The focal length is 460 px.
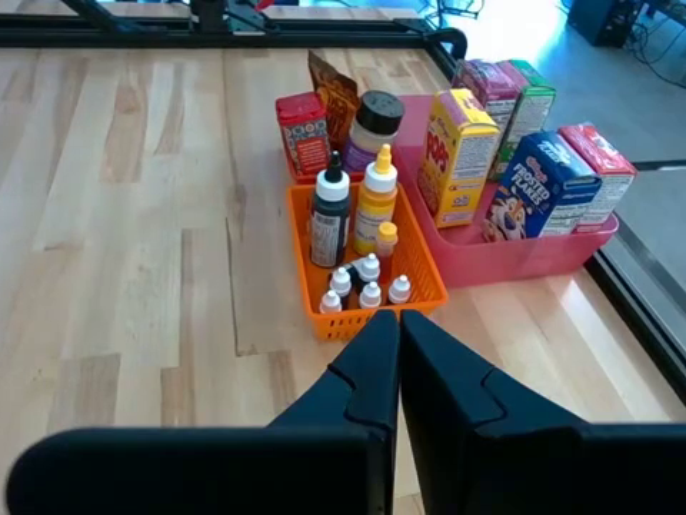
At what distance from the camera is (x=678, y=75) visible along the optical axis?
2894 millimetres

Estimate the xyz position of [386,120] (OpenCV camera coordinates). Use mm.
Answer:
(42, -128, 435)

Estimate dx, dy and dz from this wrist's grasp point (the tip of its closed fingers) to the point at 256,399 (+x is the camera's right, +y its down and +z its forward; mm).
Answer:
(-81, 91, 249)

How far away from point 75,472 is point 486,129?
0.426m

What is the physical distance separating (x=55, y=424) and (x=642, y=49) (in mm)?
3865

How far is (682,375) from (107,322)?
0.489m

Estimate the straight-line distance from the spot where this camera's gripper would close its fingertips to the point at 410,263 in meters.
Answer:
0.306

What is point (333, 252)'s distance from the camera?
42.6 cm

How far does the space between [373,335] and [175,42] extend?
76.5 cm

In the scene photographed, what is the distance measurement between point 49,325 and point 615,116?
284.1 centimetres

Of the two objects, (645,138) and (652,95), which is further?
(652,95)

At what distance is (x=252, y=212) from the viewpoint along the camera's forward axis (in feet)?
1.627

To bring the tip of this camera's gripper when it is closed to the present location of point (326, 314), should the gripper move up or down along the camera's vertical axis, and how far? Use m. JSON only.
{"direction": "down", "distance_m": 0.025}

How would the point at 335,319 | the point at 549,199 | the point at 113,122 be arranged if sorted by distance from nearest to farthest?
the point at 335,319 → the point at 549,199 → the point at 113,122

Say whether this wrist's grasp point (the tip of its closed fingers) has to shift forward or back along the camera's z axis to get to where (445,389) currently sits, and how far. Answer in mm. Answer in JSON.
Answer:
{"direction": "back", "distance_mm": 38}

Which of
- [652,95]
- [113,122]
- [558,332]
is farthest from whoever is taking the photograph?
[652,95]

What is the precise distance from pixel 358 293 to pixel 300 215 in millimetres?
98

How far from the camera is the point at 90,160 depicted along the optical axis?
0.528 meters

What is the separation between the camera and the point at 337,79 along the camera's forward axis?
1.556 feet

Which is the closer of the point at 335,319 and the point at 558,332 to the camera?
the point at 335,319

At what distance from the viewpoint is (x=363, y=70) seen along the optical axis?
0.730 metres

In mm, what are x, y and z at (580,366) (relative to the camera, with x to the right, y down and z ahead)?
(209, 96, 397)

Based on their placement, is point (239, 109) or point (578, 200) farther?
point (239, 109)

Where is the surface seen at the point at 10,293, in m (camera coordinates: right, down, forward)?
(-0.282, 0.031, 0.403)

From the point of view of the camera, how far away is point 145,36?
70.8cm

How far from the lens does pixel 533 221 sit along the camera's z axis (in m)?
0.408

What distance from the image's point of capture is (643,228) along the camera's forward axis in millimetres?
1864
